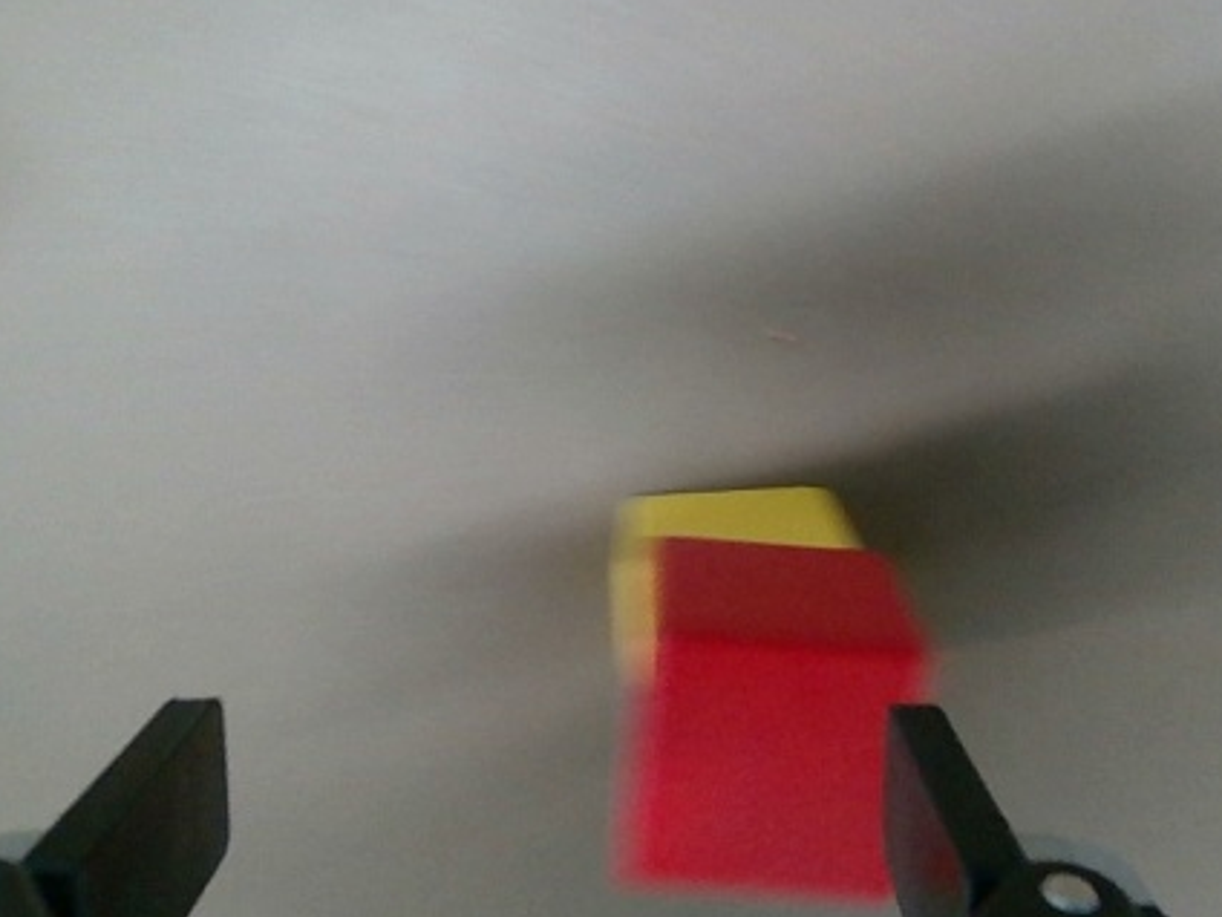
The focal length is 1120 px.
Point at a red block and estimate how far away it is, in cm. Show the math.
Location: (788, 647)
Endpoints: (756, 888), (799, 550)
Size in pixels = sqrt((799 - 756)^2 + (888 - 550)^2) = 341 px
Real size ≈ 6.4 cm
Distance from the camera = focal length * real size / size in pixels = 1120 * 6.4 / 341 = 21.0 cm
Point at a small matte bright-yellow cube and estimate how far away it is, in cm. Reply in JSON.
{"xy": [802, 517], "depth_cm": 27.1}
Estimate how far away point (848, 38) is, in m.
0.269
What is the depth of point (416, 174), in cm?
27.6
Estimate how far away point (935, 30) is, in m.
0.268
